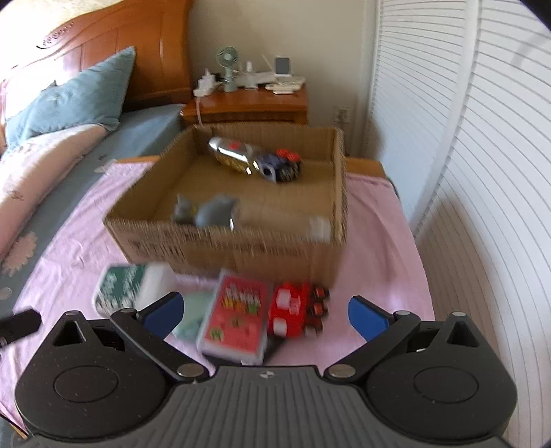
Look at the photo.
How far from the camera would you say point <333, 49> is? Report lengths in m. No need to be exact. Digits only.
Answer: 0.93
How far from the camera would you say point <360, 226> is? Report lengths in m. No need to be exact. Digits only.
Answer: 0.31
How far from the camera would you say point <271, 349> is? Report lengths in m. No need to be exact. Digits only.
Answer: 0.21
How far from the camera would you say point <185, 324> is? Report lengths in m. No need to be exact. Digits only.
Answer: 0.22
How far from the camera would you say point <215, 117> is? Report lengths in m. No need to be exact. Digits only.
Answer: 0.85
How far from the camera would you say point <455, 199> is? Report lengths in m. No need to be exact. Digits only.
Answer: 0.42
